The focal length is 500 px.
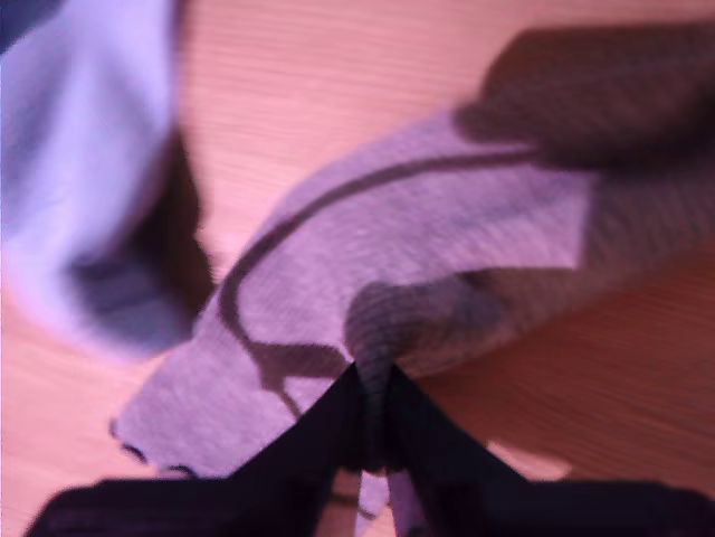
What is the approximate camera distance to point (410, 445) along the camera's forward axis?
3.49 inches

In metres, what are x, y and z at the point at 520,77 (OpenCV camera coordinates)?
(0.045, -0.056, 0.148)

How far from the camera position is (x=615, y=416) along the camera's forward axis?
15.7cm

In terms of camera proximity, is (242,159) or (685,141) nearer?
(685,141)

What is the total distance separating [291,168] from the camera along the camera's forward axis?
0.161 m

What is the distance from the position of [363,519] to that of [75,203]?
132mm

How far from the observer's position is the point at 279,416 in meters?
0.161

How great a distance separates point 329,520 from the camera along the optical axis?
8.0cm

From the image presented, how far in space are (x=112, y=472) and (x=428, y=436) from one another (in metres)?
0.142

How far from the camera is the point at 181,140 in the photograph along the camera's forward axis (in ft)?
0.538

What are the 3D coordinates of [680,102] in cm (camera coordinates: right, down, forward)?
(8.6, -4.6, 13.8)

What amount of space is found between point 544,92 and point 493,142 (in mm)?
20

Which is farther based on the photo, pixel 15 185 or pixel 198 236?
pixel 198 236

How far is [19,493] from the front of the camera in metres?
0.187

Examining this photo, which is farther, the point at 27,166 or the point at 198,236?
the point at 198,236

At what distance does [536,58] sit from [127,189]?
0.126 meters

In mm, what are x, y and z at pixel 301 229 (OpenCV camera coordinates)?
(-19, -12, 152)

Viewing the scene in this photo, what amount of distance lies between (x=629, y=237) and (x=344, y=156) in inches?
3.40

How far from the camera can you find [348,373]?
0.120 metres

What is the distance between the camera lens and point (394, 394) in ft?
0.357

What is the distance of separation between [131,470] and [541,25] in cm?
19.7
